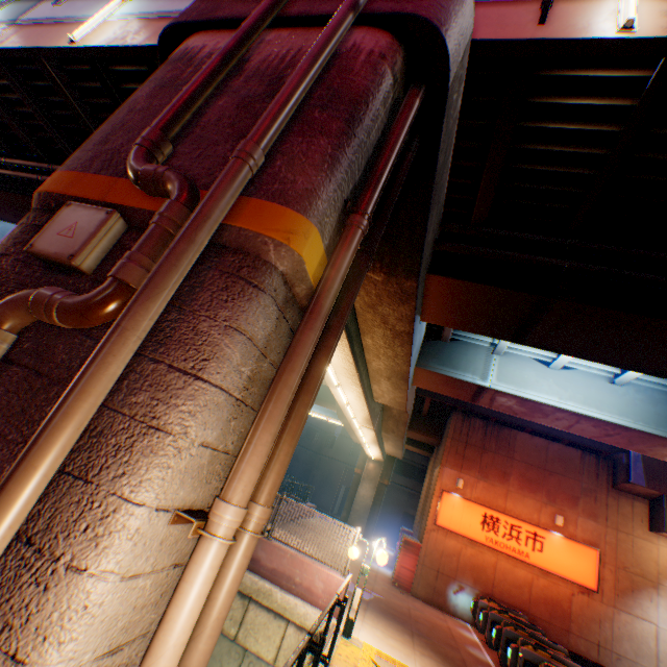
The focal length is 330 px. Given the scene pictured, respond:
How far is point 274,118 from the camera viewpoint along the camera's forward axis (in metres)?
2.83

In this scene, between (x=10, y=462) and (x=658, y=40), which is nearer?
(x=10, y=462)

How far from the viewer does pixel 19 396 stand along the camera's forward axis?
234 centimetres

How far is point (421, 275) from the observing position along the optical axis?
643 cm

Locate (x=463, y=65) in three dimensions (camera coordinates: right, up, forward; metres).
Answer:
(1.78, 3.69, 4.58)

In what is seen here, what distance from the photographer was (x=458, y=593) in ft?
48.5

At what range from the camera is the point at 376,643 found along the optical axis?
844 cm

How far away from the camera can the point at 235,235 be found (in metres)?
2.67

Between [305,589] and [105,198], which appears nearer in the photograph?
[105,198]

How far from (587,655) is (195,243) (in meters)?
20.5

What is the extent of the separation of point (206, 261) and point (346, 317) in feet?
4.66

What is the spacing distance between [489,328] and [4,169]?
17.5 meters

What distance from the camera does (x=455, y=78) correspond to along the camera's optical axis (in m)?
4.29

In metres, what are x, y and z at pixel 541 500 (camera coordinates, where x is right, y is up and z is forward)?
(9.87, -7.94, 15.83)

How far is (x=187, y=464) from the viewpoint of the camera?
2.17 m

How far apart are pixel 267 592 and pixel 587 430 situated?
11.3 metres

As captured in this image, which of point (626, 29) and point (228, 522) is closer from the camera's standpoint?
point (228, 522)

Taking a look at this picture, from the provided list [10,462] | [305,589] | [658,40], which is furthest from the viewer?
[305,589]

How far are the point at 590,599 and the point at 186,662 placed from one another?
18.8m

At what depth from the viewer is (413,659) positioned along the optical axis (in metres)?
8.41

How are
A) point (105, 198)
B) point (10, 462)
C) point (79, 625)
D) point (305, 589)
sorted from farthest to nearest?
point (305, 589)
point (105, 198)
point (10, 462)
point (79, 625)

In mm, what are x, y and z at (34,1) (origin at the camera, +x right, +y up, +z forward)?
(-8275, 9199, 9242)

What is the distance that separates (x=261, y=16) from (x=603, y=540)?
69.5 feet
